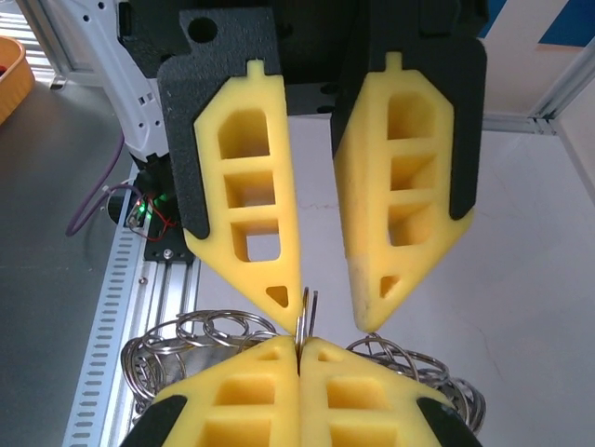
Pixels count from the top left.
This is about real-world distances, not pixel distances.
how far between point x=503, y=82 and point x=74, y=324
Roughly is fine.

About 0.90 m.

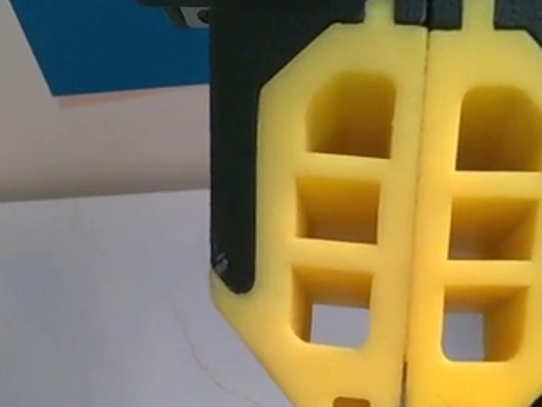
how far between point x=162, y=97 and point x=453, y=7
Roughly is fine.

About 0.74 m.

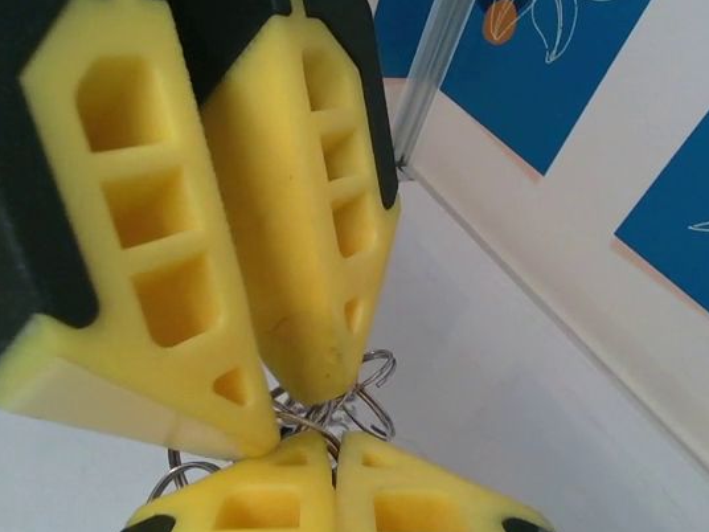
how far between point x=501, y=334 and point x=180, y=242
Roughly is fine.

About 0.63 m.

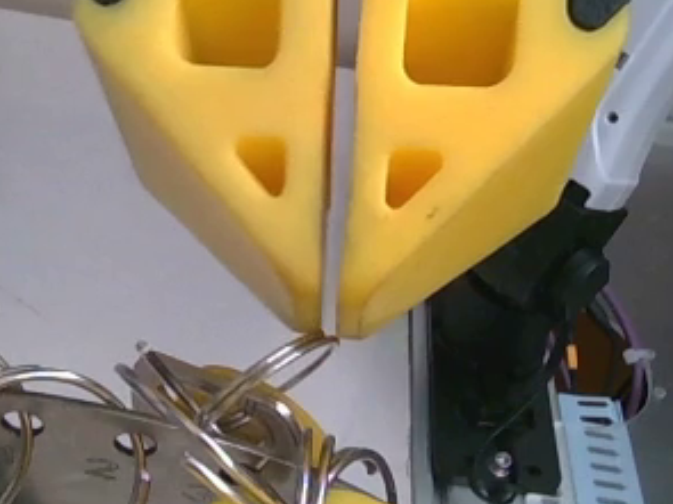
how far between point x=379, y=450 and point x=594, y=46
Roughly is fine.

About 0.43 m.

